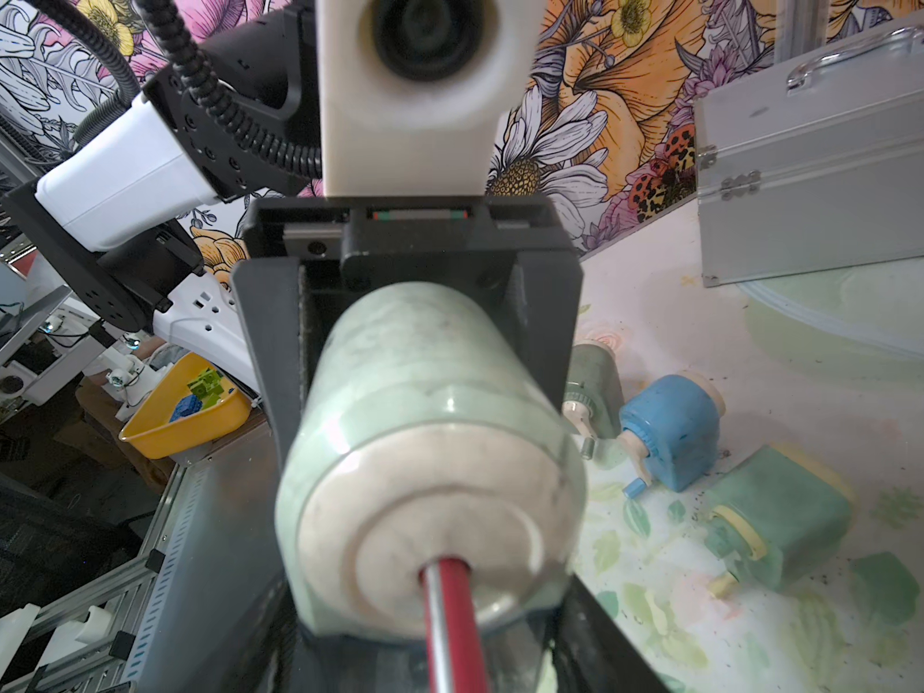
Not the length, the width: how wide is the blue sharpener? A rough figure will do. 7 centimeters
